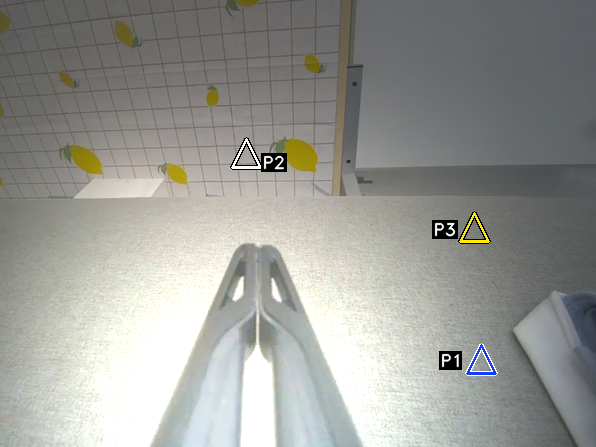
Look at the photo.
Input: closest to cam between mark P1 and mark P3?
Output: Mark P1 is nearer the lens.
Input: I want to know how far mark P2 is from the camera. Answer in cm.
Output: Looks like 90.9 cm.
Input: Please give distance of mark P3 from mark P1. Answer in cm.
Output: Just about 16.3 cm.
